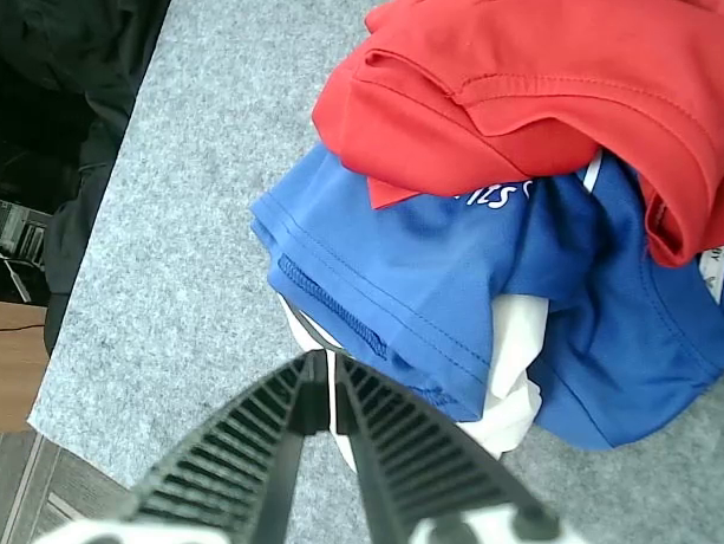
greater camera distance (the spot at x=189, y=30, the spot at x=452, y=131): spot at x=189, y=30
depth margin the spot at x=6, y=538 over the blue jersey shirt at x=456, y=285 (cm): 113
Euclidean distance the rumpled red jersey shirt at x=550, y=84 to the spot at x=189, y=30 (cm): 32
